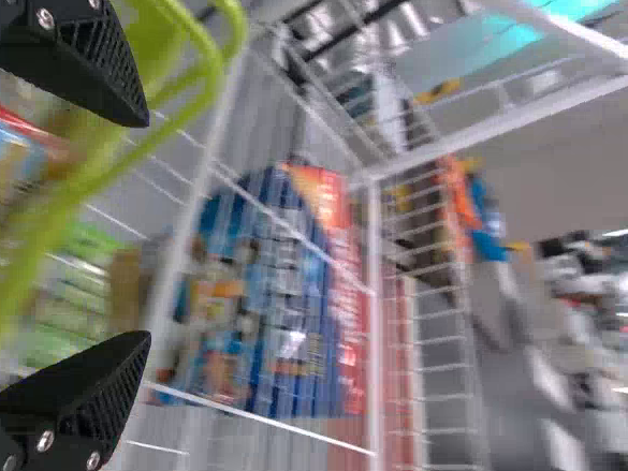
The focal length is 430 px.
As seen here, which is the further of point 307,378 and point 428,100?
point 428,100

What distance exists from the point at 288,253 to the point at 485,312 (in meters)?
1.25

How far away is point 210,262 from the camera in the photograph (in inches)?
18.23

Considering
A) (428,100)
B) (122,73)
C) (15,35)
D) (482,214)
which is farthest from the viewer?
(428,100)

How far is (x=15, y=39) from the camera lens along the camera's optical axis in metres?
0.10

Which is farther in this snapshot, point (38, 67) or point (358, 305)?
point (358, 305)

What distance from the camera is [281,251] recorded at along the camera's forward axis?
1.464ft

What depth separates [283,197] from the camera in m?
0.46

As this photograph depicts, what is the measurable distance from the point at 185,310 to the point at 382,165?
0.31 metres

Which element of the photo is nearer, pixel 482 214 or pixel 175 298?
pixel 175 298

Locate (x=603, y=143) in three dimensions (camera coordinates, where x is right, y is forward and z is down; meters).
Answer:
(1.235, 1.775, -0.395)

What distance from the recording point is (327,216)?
480 mm

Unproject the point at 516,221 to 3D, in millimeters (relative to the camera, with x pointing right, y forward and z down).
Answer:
(1079, 2238, -75)

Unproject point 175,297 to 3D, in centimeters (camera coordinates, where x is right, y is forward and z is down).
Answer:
(-15.0, 45.9, 6.7)

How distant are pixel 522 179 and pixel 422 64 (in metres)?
1.08

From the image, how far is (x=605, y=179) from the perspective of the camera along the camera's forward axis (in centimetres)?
193.1

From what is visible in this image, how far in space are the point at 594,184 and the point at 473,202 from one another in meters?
0.80

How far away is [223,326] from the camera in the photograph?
427 millimetres

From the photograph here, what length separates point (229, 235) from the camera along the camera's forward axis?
0.47 m

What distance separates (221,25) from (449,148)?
178.6cm

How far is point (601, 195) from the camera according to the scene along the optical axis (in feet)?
6.62

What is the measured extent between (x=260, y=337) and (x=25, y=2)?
359 millimetres

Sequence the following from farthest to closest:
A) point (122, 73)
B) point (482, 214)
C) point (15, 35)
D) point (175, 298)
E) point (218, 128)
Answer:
point (482, 214) > point (175, 298) > point (218, 128) > point (122, 73) > point (15, 35)
